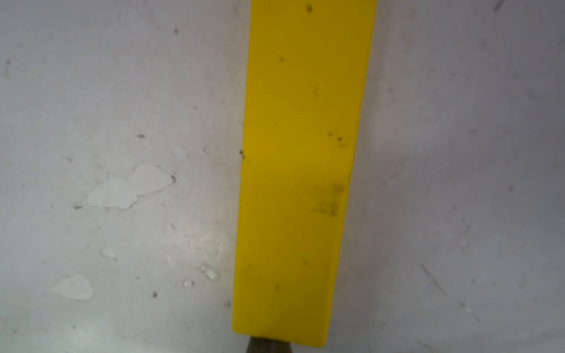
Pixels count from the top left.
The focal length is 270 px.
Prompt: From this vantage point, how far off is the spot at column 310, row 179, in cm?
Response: 7.5 centimeters

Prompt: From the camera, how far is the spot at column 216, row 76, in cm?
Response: 8.6 centimeters

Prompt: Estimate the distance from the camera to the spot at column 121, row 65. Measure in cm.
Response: 8.7 centimeters

